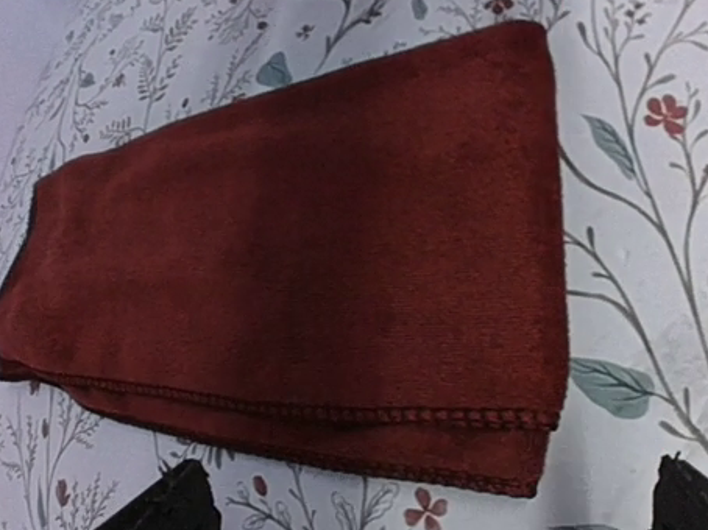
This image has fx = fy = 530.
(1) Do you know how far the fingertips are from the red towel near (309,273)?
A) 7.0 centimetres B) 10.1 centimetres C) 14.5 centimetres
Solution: B)
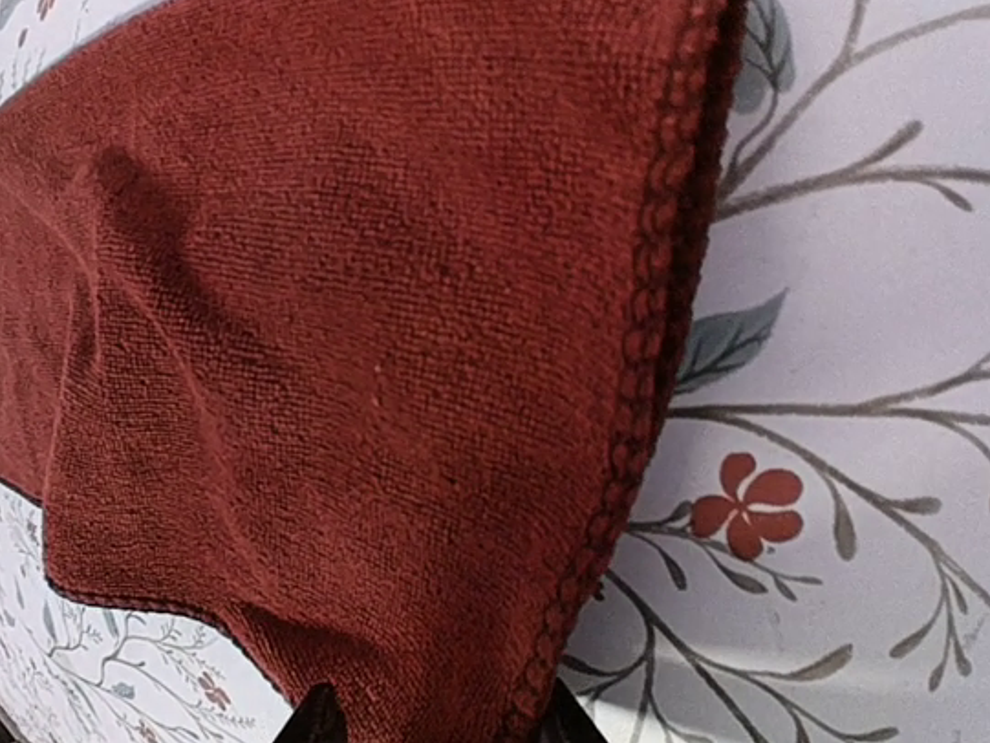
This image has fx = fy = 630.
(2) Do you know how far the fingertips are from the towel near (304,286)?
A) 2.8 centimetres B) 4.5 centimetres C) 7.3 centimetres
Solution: C)
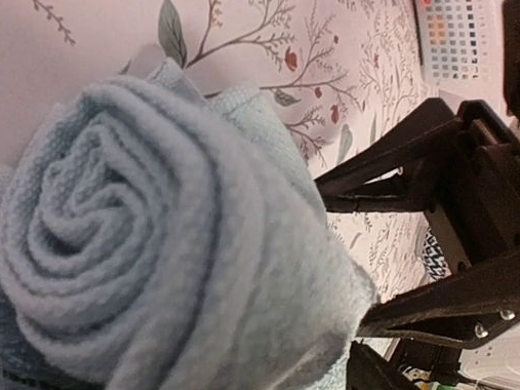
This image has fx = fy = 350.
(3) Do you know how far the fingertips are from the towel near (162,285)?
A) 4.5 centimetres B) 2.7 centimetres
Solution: A)
